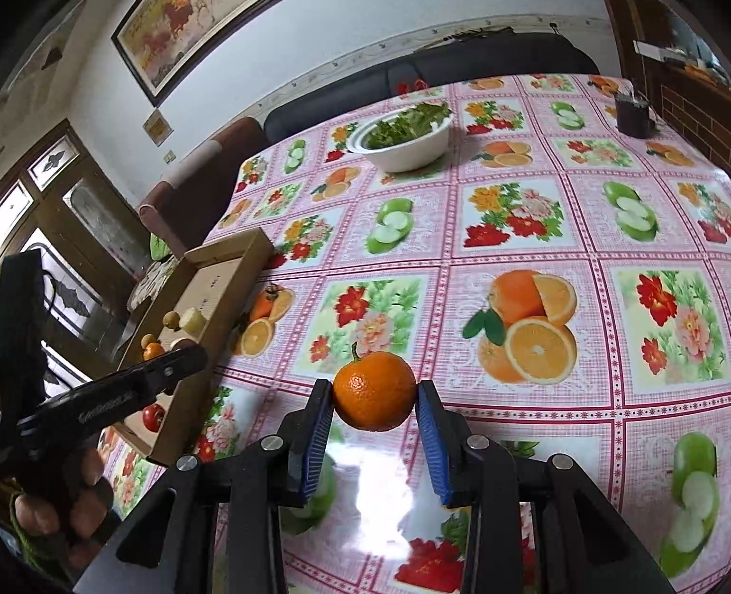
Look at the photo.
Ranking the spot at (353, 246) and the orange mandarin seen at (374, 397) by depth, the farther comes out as the spot at (353, 246).
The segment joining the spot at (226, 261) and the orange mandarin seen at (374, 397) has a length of 39cm.
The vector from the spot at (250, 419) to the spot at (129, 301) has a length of 279cm.
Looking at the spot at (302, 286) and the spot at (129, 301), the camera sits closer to the spot at (302, 286).
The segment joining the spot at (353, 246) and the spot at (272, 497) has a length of 26cm.
